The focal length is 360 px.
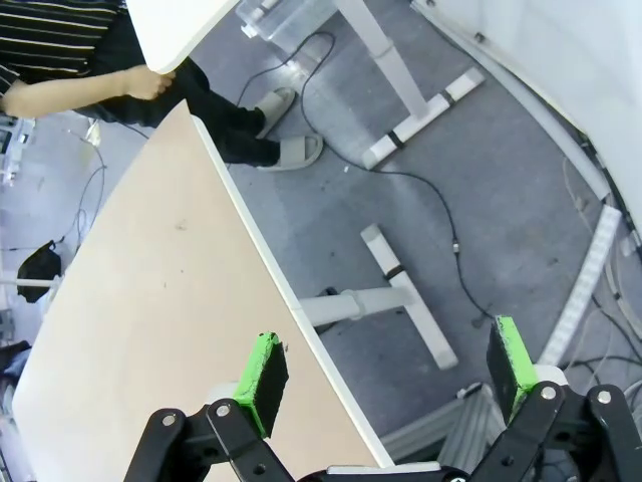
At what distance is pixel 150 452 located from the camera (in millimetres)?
71

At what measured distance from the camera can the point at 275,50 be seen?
1.422 meters

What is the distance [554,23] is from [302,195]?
94.6 centimetres

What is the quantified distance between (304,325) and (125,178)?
12.06 inches

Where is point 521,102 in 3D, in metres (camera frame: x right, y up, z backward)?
(0.585, 0.426, -0.898)

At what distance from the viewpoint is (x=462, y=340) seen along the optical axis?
96.1cm

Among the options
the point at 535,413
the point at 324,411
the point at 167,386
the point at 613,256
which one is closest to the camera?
the point at 535,413

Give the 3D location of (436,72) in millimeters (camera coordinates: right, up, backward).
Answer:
(382, 582, -1072)

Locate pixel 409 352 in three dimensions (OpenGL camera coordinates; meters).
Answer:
(0.261, -0.312, -1.030)

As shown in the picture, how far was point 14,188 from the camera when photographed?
3191 millimetres

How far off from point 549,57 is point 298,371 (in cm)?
86.9

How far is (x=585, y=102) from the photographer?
0.649 meters

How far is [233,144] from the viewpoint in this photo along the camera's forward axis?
1.039m

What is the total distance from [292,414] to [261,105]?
4.098ft

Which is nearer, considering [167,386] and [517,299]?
[167,386]

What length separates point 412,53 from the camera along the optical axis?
1.117 metres

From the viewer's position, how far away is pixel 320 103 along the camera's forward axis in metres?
1.278

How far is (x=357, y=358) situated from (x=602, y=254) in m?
0.792

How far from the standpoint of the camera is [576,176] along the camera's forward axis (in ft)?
2.745

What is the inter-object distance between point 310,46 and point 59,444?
1.542m

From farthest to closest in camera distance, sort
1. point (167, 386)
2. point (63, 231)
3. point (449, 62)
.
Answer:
point (63, 231), point (449, 62), point (167, 386)

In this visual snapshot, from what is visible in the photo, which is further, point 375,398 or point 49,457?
point 375,398

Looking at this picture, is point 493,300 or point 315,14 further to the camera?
point 315,14
